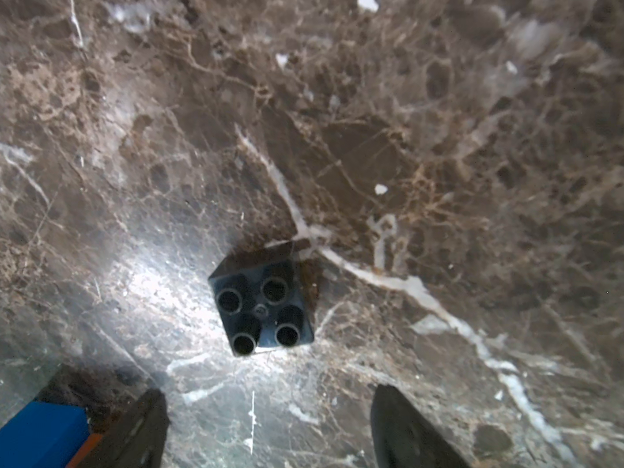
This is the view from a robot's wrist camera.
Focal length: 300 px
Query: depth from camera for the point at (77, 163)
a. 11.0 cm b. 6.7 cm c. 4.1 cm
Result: a
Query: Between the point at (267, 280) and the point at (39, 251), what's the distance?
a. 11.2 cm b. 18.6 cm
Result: a
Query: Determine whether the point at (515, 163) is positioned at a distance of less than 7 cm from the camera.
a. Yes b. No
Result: b
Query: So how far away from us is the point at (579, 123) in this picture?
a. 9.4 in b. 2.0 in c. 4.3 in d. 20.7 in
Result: c
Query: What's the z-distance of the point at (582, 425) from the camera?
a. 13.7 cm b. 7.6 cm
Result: a
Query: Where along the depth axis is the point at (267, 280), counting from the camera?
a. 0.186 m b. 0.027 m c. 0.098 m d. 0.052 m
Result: c
